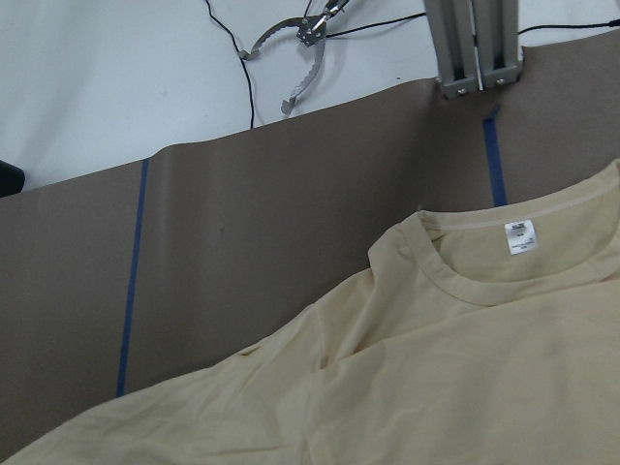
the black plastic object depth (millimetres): 812
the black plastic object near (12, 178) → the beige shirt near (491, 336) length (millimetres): 847
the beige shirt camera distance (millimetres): 344
